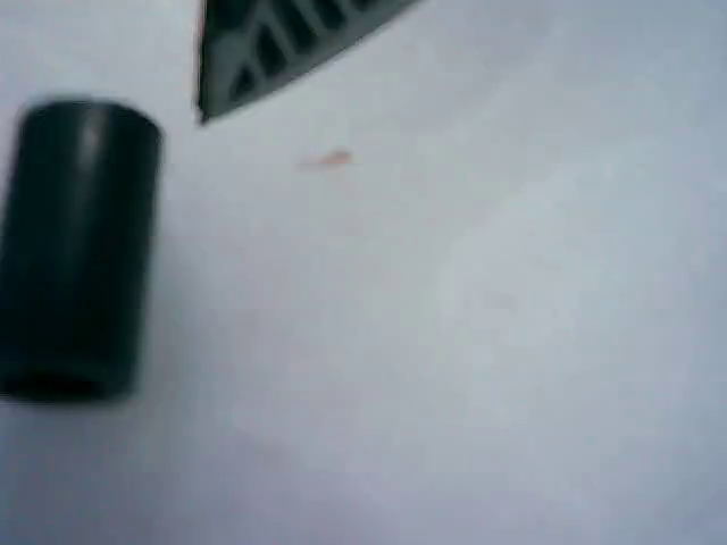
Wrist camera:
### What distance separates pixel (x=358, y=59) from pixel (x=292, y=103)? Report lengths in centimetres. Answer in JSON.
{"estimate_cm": 2.4}

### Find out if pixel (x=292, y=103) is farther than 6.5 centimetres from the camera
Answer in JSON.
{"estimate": true}

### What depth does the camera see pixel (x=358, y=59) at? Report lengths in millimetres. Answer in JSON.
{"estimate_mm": 153}

